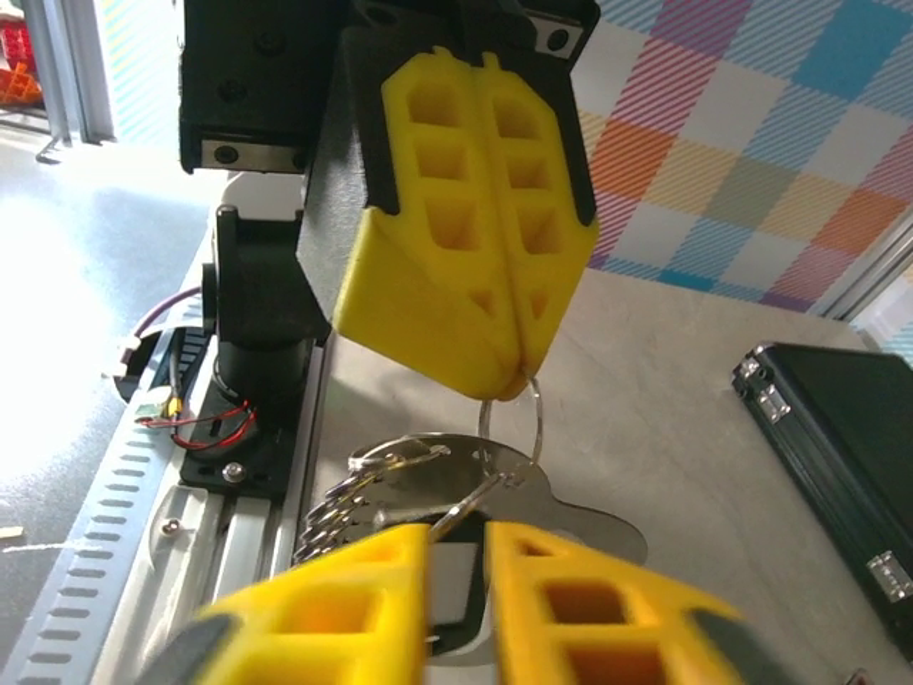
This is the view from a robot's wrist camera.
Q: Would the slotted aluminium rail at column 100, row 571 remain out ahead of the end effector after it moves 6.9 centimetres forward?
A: yes
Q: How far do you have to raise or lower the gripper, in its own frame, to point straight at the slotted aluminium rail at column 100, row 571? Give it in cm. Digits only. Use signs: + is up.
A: -18.6
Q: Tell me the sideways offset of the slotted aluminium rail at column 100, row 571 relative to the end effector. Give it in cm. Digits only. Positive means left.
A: +20.3
